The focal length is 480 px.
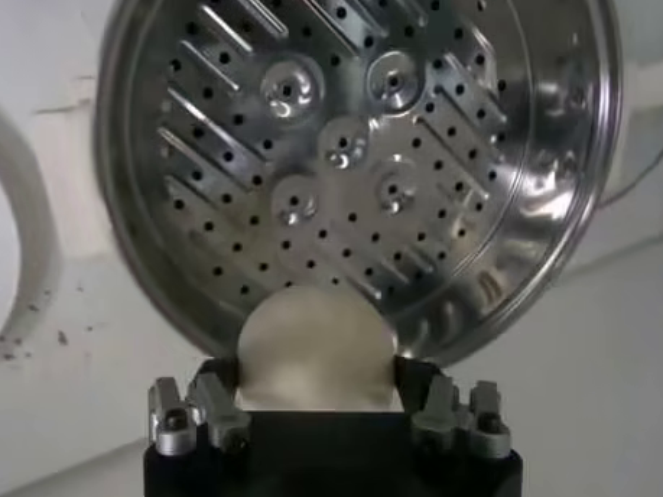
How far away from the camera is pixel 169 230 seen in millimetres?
316

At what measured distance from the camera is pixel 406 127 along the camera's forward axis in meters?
0.333

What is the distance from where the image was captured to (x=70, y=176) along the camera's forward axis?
0.808 feet

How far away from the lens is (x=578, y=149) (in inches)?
12.24

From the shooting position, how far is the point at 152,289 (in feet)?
0.838

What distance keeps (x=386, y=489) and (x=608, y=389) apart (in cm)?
40.5

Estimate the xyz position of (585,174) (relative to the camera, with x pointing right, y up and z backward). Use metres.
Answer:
(0.156, 0.046, -0.309)

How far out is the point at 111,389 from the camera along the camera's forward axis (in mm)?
497

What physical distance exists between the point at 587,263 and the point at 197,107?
1.744ft

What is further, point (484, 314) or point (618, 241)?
point (618, 241)

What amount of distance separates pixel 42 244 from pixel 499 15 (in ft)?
1.386

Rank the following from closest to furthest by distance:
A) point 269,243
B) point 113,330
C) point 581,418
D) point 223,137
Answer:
point 223,137, point 269,243, point 581,418, point 113,330

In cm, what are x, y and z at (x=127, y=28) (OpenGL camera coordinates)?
(-9.5, 10.3, -21.8)

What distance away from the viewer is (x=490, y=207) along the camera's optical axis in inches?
14.36

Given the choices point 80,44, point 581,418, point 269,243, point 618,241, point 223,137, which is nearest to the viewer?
point 223,137

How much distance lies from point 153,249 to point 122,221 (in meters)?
0.052

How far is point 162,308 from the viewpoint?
260 mm

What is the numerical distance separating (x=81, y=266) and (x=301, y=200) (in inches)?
9.98

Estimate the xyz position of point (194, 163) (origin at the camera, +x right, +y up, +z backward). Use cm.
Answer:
(-9.0, 5.5, -30.7)

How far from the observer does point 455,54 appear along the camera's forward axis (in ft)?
1.063

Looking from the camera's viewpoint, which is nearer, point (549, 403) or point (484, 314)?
point (484, 314)

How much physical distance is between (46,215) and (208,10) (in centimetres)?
26.4

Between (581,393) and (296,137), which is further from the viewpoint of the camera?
(581,393)
